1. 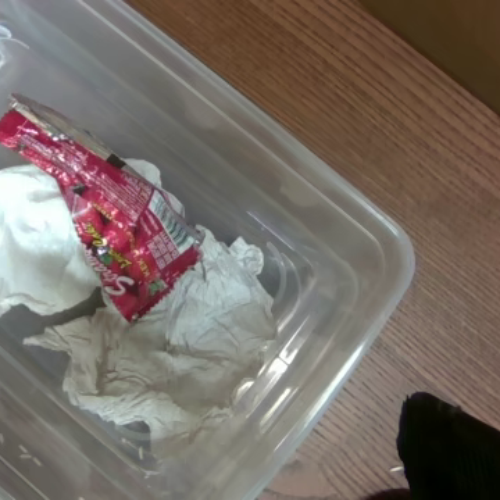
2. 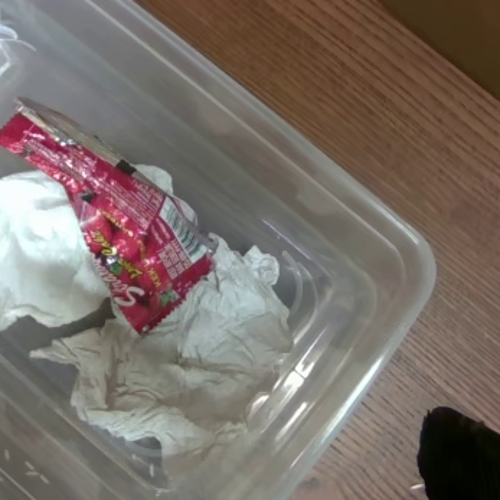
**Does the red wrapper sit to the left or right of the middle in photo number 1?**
left

